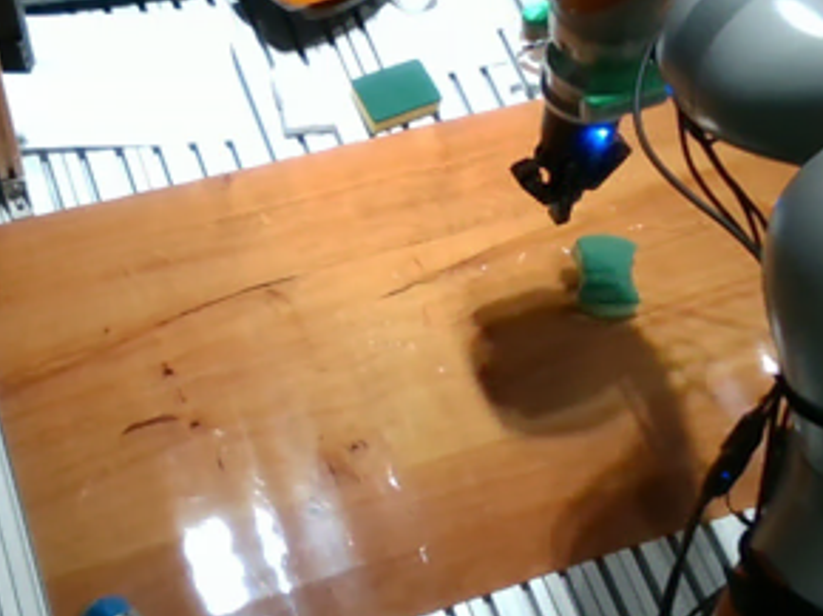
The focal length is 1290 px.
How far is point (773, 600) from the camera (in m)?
0.930
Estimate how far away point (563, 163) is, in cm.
125.5
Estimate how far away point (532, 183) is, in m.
1.258
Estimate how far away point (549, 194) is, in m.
1.285
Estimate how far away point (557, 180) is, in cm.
128.3
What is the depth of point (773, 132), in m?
0.876
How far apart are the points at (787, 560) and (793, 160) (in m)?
0.283
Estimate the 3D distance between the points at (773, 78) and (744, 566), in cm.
35.6
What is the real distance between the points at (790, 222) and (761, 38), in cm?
15.8
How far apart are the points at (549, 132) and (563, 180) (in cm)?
6.3
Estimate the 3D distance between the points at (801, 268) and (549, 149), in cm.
50.5
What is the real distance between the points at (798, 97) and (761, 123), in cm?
3.0
